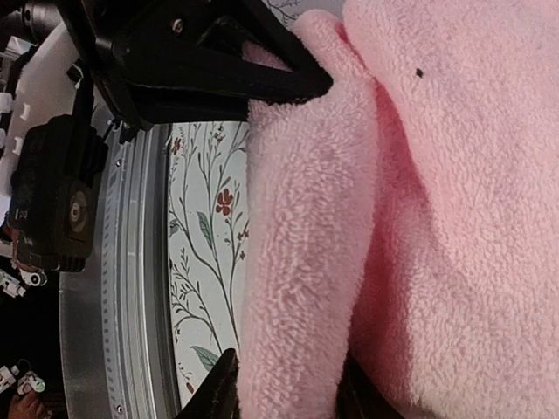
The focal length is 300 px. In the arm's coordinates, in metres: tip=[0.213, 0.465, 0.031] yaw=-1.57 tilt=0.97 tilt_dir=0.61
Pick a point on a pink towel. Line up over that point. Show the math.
Pink towel: at (410, 181)
Spot straight below the gripper: (321, 349)
Gap right in the picture ≈ 0.045 m
Gap up in the picture ≈ 0.056 m
Picture right, in the arm's axes = (cos(yaw), sin(yaw)) = (cos(-1.57), sin(-1.57)) = (0.001, -1.000)
Picture up, in the arm's axes = (-sin(yaw), cos(yaw)) = (1.000, 0.001)
Move = gap right × picture right + gap up × picture up = 0.045 × (0.001, -1.000) + 0.056 × (1.000, 0.001) = (0.056, -0.045) m
Target = tip + move = (0.213, 0.465) + (0.056, -0.045) = (0.269, 0.420) m
Distance to move = √(0.056² + (-0.045)²) = 0.072 m
Lined up to begin with (within 0.02 m)? 0.072 ≥ 0.02, so no
